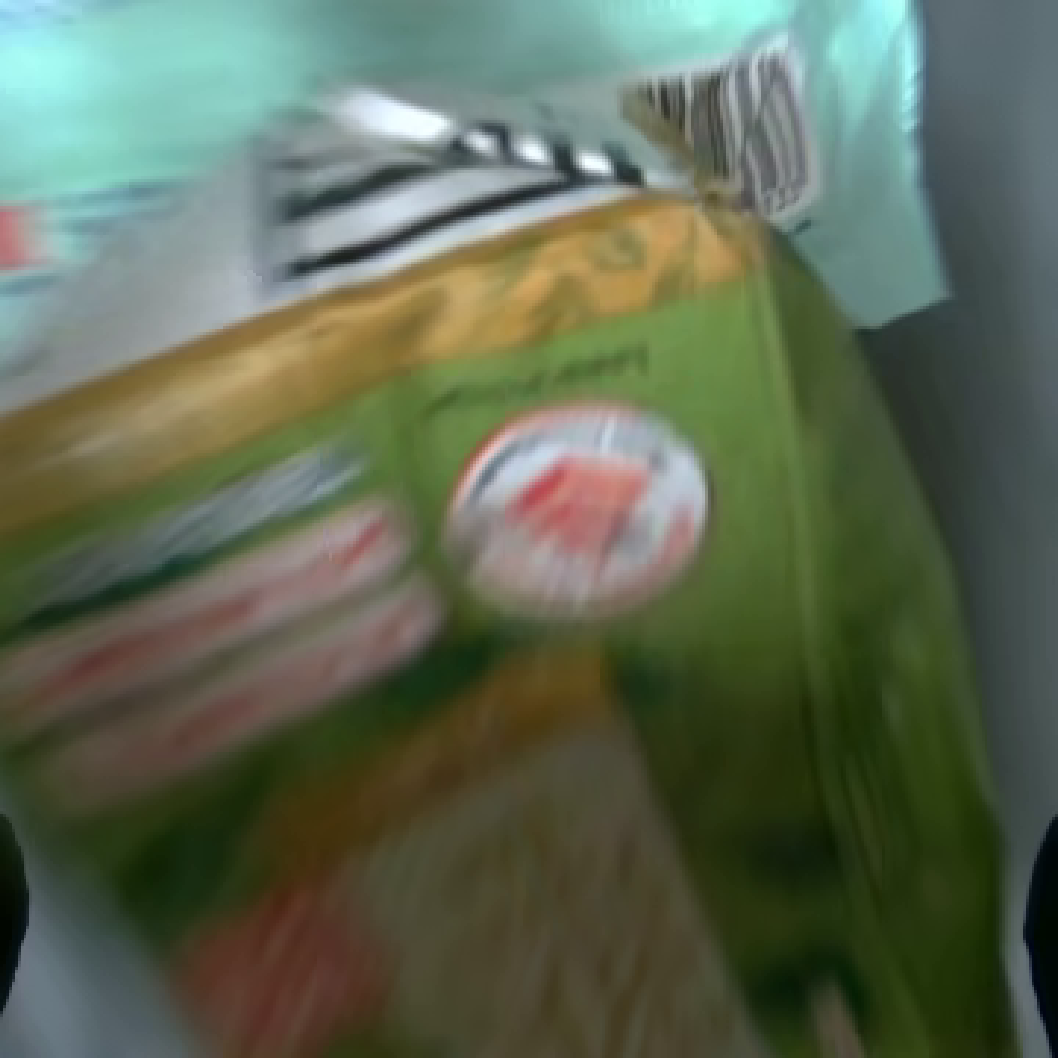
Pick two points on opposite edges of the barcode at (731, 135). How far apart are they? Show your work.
Physical span ≈ 1.2 cm
Endpoints: (713, 68), (752, 210)
Span in pixels = sqrt((752 - 713)^2 + (210 - 68)^2) = 147 px
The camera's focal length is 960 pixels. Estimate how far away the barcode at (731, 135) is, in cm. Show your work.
Distance = focal length * physical span / span in pixels = 960 * 1.2 / 147 = 7.8 cm
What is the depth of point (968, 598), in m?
0.114
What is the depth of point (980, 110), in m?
0.098
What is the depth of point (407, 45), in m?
0.076
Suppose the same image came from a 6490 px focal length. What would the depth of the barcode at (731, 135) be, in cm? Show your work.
Distance = focal length * physical span / span in pixels = 6490 * 1.2 / 147 = 53.0 cm
